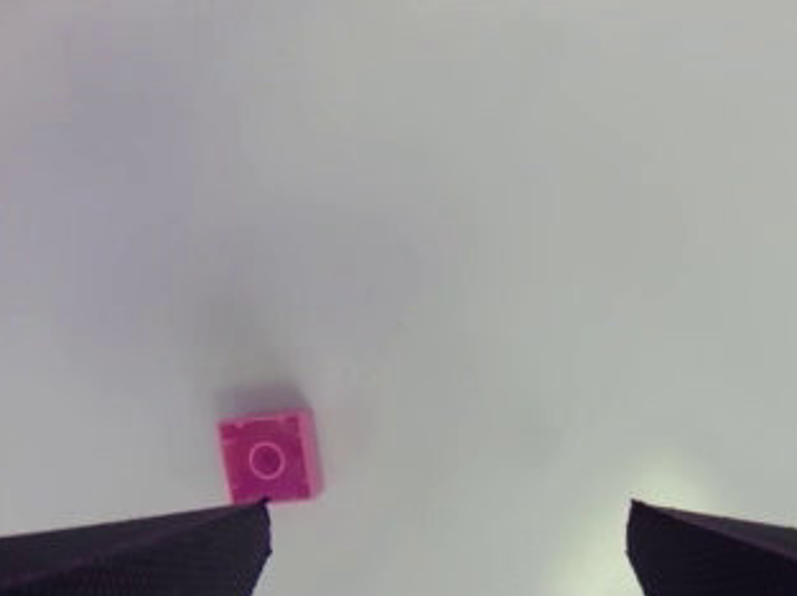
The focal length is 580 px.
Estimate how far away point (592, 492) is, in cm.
21.7
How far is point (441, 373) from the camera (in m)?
0.216
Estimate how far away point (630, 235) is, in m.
0.217
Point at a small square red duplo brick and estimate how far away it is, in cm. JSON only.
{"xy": [266, 444], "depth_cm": 19.3}
